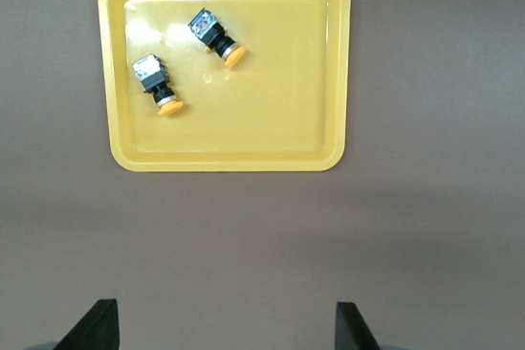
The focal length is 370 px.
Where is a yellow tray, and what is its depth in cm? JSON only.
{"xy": [268, 114], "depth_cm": 54.3}
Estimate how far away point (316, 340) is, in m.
0.618
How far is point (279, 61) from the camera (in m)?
0.527
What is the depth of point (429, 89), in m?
0.527
